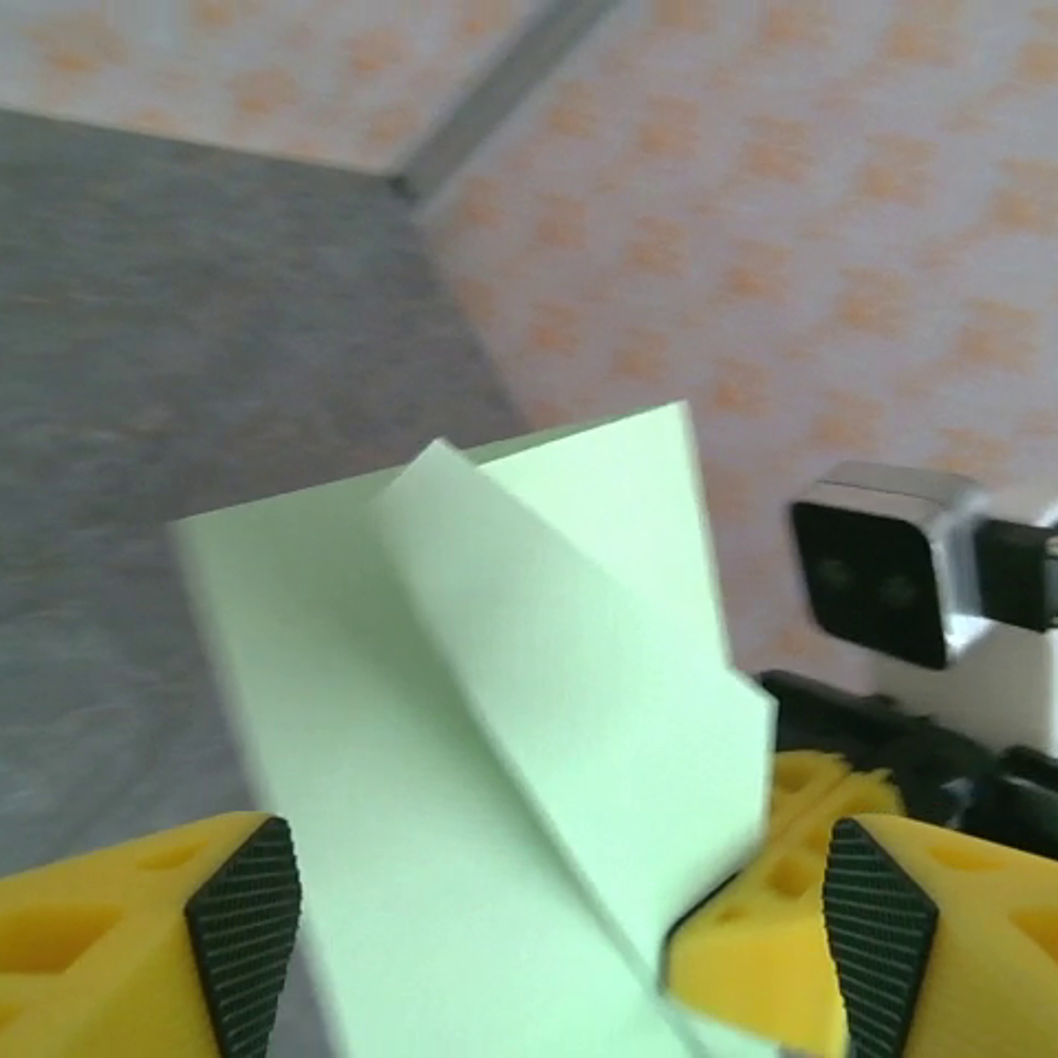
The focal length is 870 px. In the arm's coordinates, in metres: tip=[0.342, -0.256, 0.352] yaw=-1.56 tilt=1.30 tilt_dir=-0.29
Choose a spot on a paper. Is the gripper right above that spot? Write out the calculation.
Paper: at (494, 728)
Spot straight below the gripper: left of the image
Offset right in the image ≈ 0.012 m
Offset up in the image ≈ 0.029 m
Image right, in the arm's axes = (cos(yaw), sin(yaw)) = (cos(-1.56), sin(-1.56)) = (0.011, -1.000)
Image up, in the arm's axes = (-sin(yaw), cos(yaw)) = (1.000, 0.011)
Move = offset right × image right + offset up × image up = 0.012 × (0.011, -1.000) + 0.029 × (1.000, 0.011) = (0.029, -0.012) m
Goal = tip + move = (0.342, -0.256) + (0.029, -0.012) = (0.371, -0.268) m
Length of the move = √(0.029² + (-0.012)²) = 0.031 m
Lined up (within 0.02 m)? 0.031 ≥ 0.02, so no
